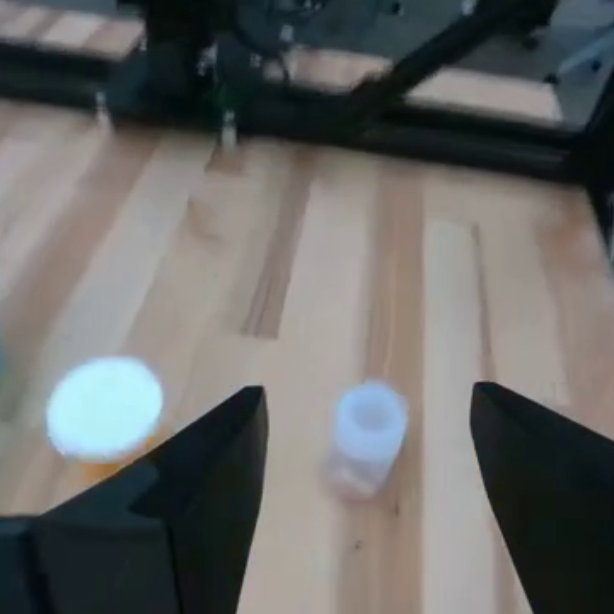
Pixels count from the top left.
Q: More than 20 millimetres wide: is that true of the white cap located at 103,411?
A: Yes.
